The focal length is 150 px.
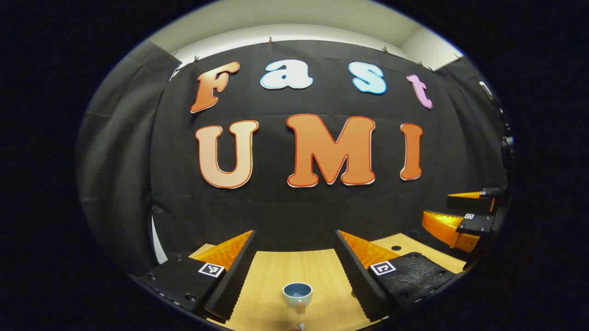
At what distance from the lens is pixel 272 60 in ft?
1.66

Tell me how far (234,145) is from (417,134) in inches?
31.56

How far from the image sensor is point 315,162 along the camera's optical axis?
1.723 ft

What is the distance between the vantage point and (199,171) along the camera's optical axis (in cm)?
53.9

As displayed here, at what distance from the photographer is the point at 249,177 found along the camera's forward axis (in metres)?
0.53

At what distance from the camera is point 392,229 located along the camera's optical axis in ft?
1.72

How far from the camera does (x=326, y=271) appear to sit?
1.430ft

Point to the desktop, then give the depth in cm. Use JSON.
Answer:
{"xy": [275, 276], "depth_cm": 42.1}

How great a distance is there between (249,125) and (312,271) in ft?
2.30

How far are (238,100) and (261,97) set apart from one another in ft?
0.33

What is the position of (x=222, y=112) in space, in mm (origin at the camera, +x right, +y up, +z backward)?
(-296, 260, -520)

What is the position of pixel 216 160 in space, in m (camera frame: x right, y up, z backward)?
(-0.311, 0.036, -0.528)

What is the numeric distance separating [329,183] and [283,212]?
21.8 centimetres

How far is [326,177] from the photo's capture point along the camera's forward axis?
0.52 meters

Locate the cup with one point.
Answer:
(298,294)

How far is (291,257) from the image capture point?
1.842 feet
